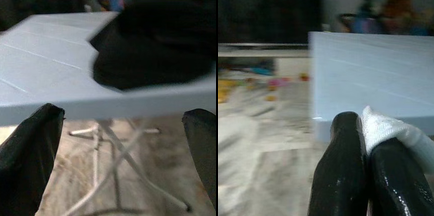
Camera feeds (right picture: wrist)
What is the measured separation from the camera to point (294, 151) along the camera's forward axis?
124.0 centimetres

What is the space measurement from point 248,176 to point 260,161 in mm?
110

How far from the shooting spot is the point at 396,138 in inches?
2.60

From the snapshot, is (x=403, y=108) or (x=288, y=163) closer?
(x=403, y=108)

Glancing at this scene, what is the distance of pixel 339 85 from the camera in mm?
381

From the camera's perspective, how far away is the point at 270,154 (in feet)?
3.996

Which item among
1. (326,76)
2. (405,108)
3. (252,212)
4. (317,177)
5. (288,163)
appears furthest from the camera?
(288,163)

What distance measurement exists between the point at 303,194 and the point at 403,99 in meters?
0.823

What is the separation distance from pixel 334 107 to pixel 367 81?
0.124 meters

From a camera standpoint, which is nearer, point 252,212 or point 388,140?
point 388,140

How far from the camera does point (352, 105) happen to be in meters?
0.313

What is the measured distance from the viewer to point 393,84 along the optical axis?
1.270ft

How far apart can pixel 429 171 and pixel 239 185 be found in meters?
1.137

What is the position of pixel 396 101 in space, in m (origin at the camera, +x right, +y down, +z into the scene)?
(0.118, -0.012, 0.327)

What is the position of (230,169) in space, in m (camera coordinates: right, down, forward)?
(-0.508, 0.331, 1.125)

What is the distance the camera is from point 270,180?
1.061m

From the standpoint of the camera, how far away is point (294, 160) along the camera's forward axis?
1.176m

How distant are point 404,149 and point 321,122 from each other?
23.1 centimetres

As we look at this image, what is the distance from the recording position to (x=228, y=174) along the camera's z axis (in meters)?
1.096

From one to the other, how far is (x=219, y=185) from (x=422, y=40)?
1.148 m

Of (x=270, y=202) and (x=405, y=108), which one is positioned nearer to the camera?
(x=405, y=108)

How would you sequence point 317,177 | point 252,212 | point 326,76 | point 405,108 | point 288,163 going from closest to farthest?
1. point 317,177
2. point 405,108
3. point 326,76
4. point 252,212
5. point 288,163

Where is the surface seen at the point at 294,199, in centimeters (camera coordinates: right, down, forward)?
(-14.8, 43.5, 96.7)
